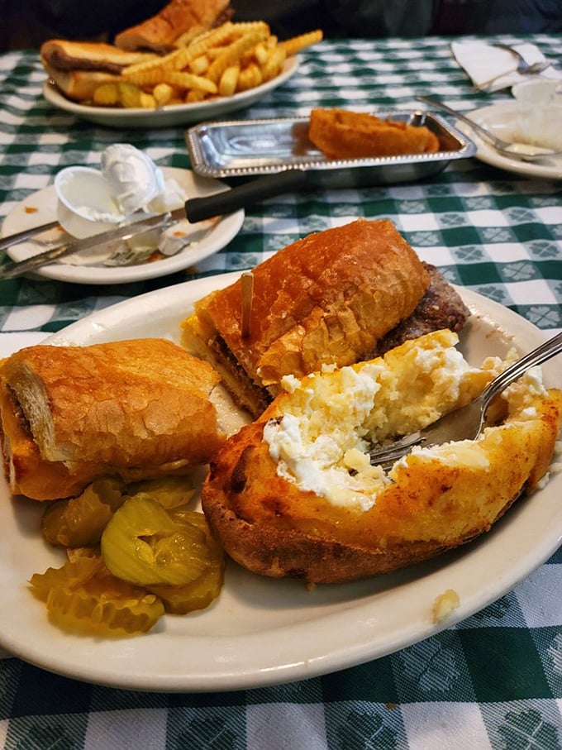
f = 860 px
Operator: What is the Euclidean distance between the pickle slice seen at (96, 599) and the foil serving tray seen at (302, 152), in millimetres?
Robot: 426 millimetres
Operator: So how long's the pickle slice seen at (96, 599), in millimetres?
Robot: 59 millimetres
